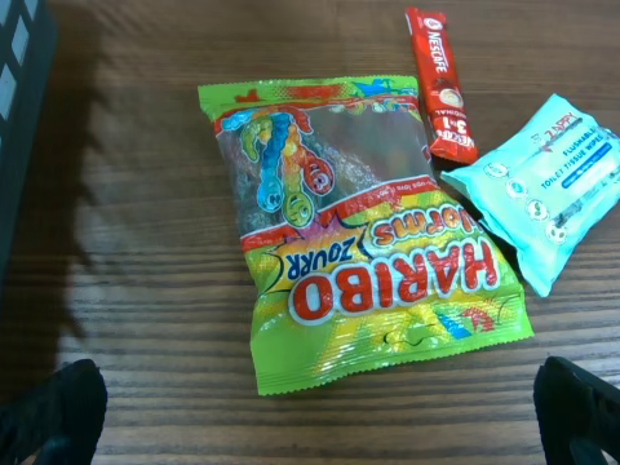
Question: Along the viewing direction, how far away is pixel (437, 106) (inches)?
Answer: The depth is 10.7 inches.

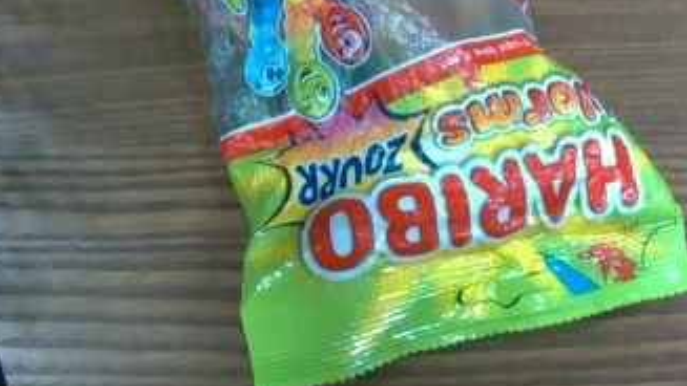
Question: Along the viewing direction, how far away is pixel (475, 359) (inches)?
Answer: The depth is 8.2 inches.

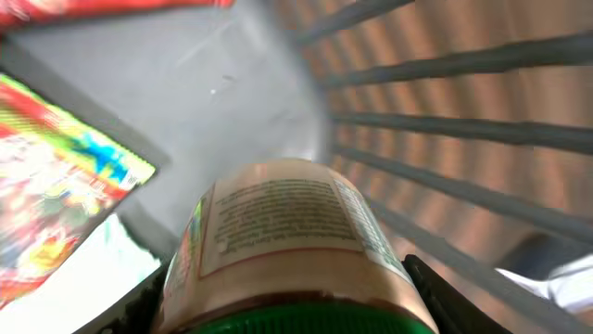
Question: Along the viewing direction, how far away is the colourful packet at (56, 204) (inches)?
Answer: The depth is 7.0 inches.

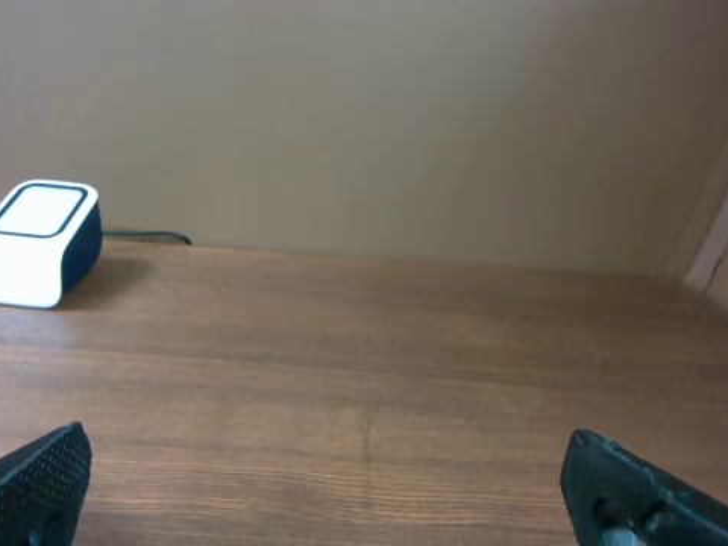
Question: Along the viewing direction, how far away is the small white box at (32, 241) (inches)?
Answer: The depth is 16.8 inches.

